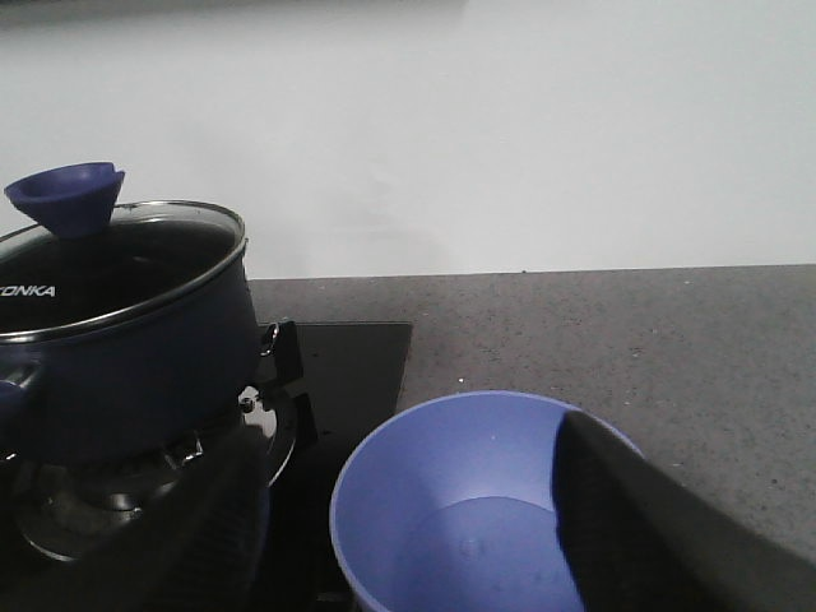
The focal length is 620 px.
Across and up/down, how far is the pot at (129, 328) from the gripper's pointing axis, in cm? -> 13.4 centimetres to the left; 5.1 centimetres down.
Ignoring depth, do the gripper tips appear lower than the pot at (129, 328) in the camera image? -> Yes.
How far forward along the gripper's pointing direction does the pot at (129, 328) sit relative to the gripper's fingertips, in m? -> 0.179 metres.
